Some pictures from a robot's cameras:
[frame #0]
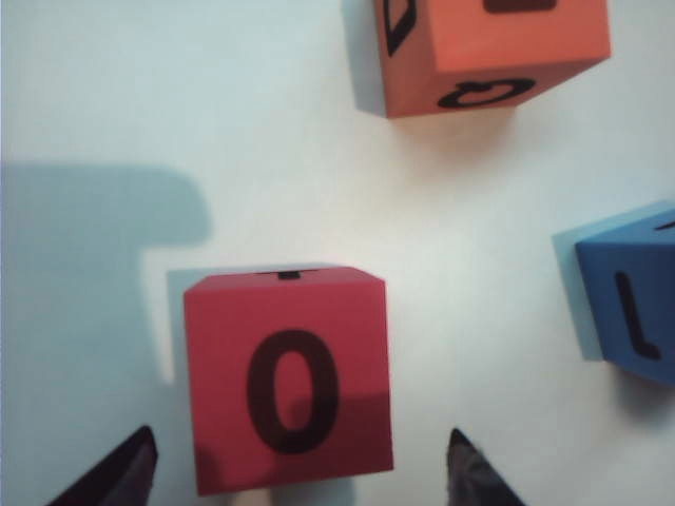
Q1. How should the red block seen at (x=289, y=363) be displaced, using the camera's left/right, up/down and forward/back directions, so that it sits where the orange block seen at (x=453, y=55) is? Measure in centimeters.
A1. right by 4.2; up by 7.9; forward by 0.2

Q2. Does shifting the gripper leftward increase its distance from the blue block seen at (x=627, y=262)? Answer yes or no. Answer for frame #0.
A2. yes

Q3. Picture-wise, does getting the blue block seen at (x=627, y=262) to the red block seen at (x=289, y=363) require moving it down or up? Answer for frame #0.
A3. down

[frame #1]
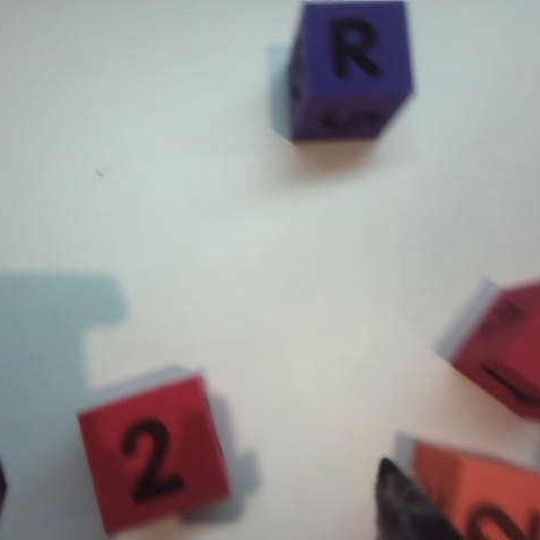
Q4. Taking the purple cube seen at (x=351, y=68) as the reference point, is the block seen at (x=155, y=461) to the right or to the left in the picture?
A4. left

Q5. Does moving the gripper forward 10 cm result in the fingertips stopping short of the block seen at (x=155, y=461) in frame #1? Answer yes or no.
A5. no

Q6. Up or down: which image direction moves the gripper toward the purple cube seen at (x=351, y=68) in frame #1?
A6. up

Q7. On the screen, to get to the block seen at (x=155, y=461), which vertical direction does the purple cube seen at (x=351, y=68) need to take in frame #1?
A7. down

